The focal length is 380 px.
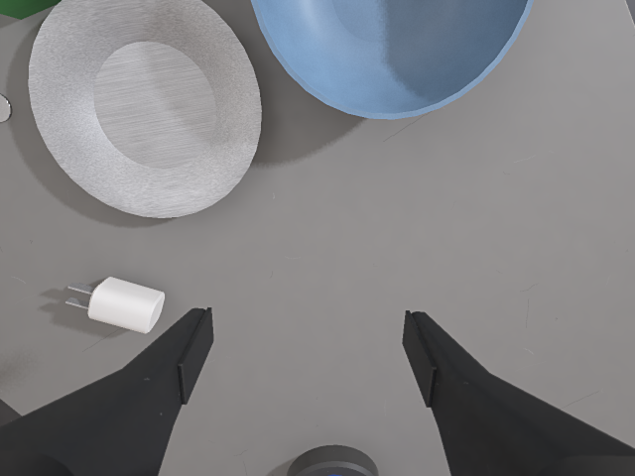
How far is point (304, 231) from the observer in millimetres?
284

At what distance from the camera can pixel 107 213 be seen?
0.276 metres

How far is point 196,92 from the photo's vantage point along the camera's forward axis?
24.6 cm

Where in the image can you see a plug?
[121, 303]

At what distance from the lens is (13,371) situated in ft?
1.048

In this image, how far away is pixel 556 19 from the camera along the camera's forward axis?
0.240 metres

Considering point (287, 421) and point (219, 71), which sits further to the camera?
point (287, 421)

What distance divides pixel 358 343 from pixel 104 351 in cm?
20.9

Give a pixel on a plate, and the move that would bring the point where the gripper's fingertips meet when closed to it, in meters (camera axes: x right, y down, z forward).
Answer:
[145,102], offset (-0.108, -0.116, 0.121)

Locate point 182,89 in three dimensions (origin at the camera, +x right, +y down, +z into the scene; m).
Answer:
(-0.087, -0.095, 0.246)

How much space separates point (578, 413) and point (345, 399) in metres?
0.213

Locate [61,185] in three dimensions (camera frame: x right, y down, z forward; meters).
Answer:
(-0.180, -0.037, 0.269)

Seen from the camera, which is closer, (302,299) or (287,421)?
(302,299)

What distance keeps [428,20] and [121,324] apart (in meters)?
0.287

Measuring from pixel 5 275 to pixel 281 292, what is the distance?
0.209 meters

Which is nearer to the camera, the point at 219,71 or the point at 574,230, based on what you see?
the point at 219,71

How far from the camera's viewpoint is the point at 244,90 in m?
0.236

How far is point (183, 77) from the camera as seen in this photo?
243 mm

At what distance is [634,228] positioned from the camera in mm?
288
